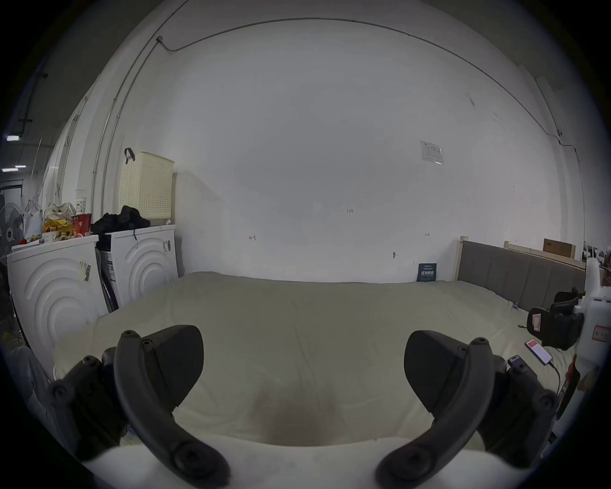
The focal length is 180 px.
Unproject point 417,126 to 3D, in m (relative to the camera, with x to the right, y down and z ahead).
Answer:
(0.862, -0.914, 1.013)

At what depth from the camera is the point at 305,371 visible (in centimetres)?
39.9

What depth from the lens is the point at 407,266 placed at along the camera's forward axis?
1166 mm

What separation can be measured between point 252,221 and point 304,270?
484 millimetres

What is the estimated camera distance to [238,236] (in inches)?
47.21

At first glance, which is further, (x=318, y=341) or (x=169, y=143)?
(x=169, y=143)

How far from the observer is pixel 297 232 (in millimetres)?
1173

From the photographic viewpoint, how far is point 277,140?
3.581 ft

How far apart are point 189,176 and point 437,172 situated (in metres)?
1.906

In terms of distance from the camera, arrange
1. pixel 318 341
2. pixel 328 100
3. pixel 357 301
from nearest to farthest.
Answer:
pixel 318 341
pixel 357 301
pixel 328 100

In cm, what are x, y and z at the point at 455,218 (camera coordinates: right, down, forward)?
(118.4, -21.4, 109.4)

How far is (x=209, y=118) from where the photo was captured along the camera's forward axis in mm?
1077

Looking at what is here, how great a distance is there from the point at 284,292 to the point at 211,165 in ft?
3.414

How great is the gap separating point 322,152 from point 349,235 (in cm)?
58.3

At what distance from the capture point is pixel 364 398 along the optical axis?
30.0 cm

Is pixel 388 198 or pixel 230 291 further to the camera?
pixel 388 198

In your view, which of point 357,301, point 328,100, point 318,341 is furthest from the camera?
point 328,100

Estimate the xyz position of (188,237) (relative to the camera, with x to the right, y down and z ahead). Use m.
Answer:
(-0.924, -0.065, 1.225)

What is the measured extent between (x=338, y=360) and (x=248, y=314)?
406mm

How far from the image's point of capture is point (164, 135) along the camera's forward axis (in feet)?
3.632

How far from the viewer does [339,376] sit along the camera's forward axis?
377 mm

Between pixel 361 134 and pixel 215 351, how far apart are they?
55.47 inches
